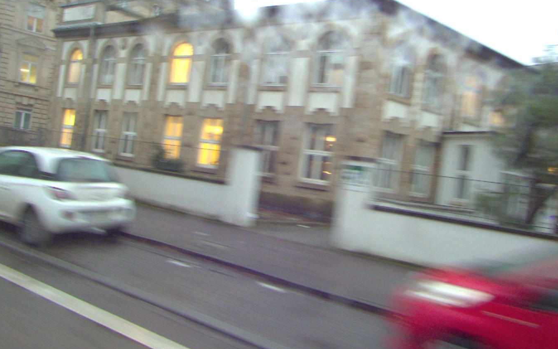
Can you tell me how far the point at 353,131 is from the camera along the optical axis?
15085 mm

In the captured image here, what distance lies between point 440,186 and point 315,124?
5919mm

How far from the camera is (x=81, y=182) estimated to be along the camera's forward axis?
261 inches

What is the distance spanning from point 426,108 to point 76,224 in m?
14.1

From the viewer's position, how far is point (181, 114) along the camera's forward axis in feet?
64.5

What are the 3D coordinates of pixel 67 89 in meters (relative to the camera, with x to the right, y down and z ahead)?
(-12.70, -4.88, 24.54)

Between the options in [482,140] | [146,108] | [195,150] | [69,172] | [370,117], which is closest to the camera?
[69,172]

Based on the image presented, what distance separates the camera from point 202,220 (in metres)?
10.4

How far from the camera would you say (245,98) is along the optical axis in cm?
1772

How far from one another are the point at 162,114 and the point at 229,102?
4177 millimetres

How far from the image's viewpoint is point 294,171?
16.3 m

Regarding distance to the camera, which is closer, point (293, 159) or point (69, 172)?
point (69, 172)

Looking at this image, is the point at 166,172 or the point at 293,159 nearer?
the point at 166,172

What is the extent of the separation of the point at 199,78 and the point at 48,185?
1358cm

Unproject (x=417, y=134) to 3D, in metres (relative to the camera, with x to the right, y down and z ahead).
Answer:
(5.58, -1.54, 16.42)

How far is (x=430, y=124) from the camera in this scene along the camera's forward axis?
55.4ft

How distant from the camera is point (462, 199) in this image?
16.5 meters

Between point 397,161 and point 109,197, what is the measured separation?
12.0 meters

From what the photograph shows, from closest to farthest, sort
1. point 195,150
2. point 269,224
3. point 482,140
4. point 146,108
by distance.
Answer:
point 269,224 → point 482,140 → point 195,150 → point 146,108

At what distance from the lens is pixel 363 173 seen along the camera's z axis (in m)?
8.45

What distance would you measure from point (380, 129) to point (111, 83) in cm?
1535

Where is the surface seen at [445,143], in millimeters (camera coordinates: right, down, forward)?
(7043, -1263, 17253)

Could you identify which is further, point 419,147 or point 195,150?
point 195,150
